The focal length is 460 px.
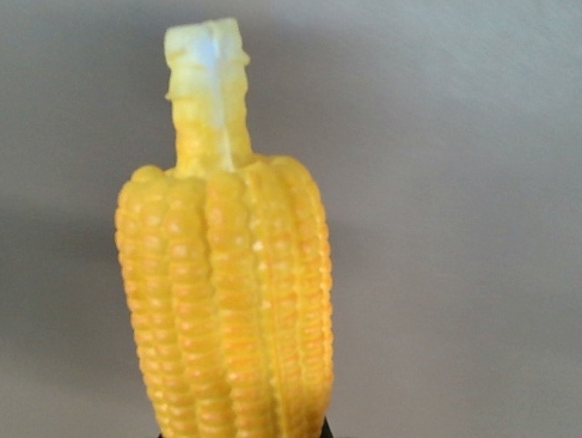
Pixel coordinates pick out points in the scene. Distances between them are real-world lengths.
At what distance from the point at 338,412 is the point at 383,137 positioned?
190 mm

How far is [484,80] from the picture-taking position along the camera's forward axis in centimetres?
22.9

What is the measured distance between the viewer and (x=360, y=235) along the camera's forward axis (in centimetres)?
26.5

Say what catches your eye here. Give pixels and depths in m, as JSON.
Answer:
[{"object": "corn", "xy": [227, 316], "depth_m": 0.096}]

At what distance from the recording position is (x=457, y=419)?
0.304 m

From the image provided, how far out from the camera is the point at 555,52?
8.71 inches

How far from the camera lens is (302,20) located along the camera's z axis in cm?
22.9

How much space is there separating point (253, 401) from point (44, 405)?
0.324m

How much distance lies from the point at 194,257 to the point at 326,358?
0.140 ft

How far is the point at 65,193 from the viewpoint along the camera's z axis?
0.278 m

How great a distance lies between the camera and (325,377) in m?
0.112

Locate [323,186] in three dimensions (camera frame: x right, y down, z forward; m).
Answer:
(0.018, -0.018, 0.258)

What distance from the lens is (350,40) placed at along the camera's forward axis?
0.755 feet

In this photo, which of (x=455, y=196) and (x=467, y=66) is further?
(x=455, y=196)

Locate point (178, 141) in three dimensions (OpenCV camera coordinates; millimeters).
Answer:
(-26, -18, 108)

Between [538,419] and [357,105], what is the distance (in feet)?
0.771

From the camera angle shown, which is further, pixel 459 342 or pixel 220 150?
pixel 459 342

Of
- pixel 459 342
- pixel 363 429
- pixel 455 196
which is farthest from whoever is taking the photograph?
pixel 363 429
